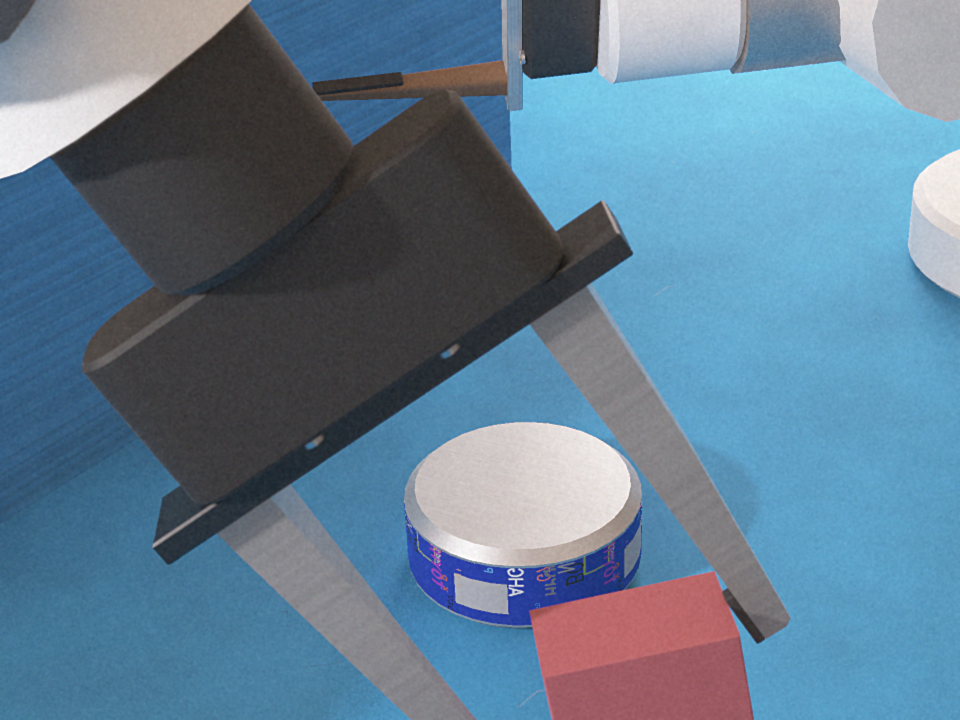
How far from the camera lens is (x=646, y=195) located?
0.91m

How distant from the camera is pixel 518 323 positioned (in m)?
0.36

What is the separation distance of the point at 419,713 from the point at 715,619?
0.229 ft

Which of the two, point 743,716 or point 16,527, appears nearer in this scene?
point 743,716

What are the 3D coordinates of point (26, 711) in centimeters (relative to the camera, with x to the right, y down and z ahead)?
(-15.2, 11.8, 60.5)

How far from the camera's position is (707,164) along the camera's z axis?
3.070ft

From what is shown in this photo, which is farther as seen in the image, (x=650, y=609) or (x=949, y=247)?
(x=949, y=247)

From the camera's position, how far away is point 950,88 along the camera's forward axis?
0.65m

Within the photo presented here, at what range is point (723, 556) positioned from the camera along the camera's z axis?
39.9cm

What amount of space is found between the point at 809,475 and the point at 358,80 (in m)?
0.23

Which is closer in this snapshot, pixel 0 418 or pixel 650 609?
pixel 650 609

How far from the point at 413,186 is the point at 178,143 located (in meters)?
0.05

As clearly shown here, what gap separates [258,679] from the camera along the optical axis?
614 mm

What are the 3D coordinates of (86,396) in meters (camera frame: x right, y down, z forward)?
(-0.155, 0.014, 0.711)

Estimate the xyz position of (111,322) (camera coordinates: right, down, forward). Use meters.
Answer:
(-0.077, -0.008, 0.379)

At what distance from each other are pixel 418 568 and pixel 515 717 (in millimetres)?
73

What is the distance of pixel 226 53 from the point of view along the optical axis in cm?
33.6

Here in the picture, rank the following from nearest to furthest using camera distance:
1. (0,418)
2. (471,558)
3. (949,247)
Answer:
1. (471,558)
2. (0,418)
3. (949,247)

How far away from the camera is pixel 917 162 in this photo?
92.8 centimetres

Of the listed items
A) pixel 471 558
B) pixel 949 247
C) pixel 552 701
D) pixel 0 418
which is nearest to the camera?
pixel 552 701

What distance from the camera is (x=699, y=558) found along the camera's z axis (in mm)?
660

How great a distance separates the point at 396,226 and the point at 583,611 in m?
0.11

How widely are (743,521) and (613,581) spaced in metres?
0.07
